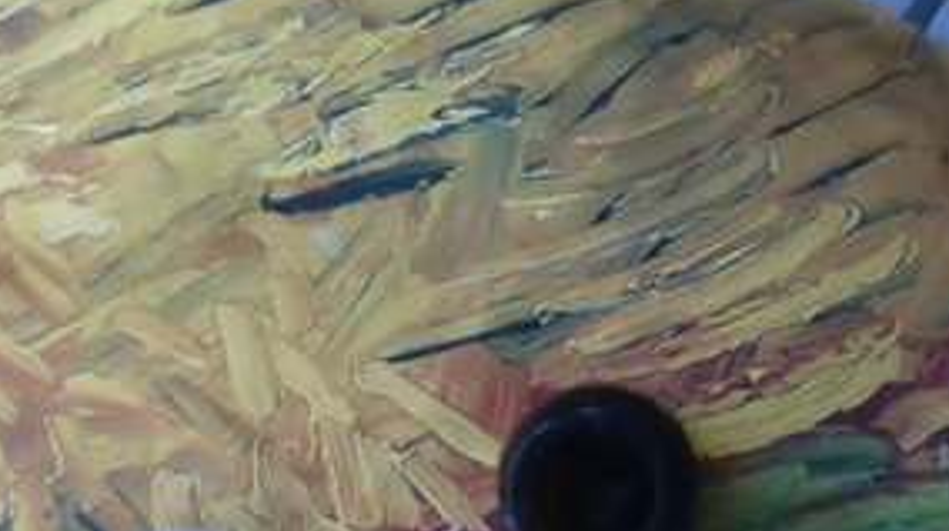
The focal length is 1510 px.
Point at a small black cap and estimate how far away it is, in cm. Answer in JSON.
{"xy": [596, 469], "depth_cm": 37.9}
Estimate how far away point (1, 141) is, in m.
0.49
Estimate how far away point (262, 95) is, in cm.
48.5
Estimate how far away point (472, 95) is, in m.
0.48
